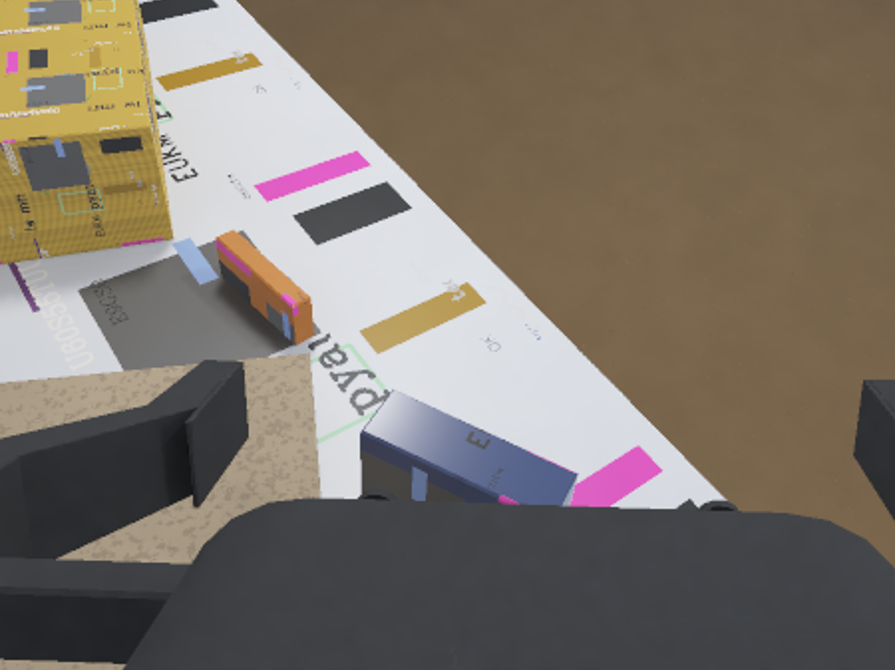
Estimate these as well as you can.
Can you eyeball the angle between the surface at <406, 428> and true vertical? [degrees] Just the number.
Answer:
90
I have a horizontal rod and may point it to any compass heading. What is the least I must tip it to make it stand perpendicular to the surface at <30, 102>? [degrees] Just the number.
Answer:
90
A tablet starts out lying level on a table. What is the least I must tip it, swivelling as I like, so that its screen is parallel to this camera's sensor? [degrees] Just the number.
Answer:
41
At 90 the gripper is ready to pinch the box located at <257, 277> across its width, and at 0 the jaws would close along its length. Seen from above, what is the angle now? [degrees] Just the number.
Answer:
41
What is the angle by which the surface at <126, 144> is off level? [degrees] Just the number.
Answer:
90
